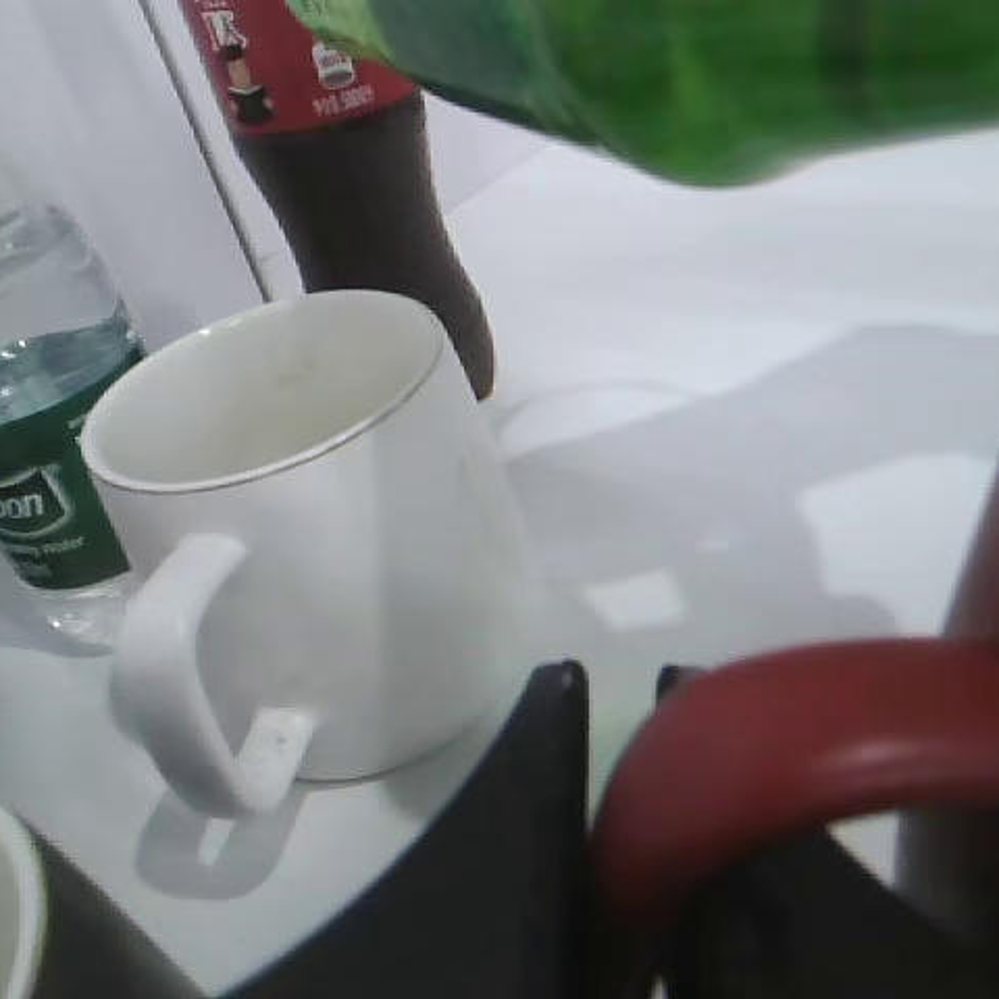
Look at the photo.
Prompt: With view-space z negative in front of the camera, would the white mug or the dark cola bottle at 348,157 have a z of smaller magnitude? Answer the white mug or the dark cola bottle at 348,157.
Response: the white mug

Prompt: First claim: the dark cola bottle at 348,157 is not nearer the camera than the white mug. Second claim: the white mug is not nearer the camera than the dark cola bottle at 348,157. Which is mistaken, the first claim or the second claim?
Response: the second claim

